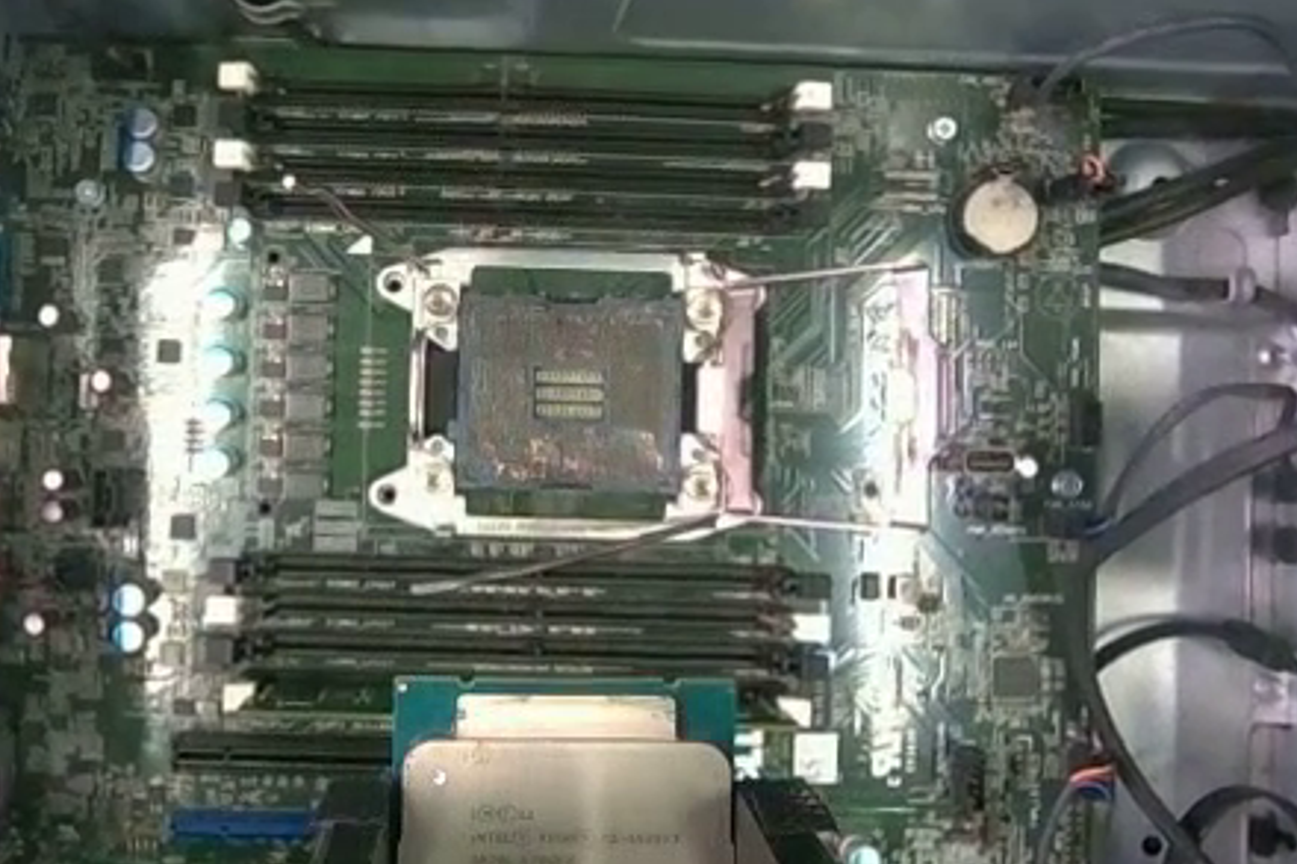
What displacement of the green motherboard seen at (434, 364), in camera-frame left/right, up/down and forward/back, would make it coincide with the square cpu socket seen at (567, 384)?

1.4 inches right, 0.2 inches down, 0.0 inches back

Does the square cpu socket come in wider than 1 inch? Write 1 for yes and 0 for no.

1

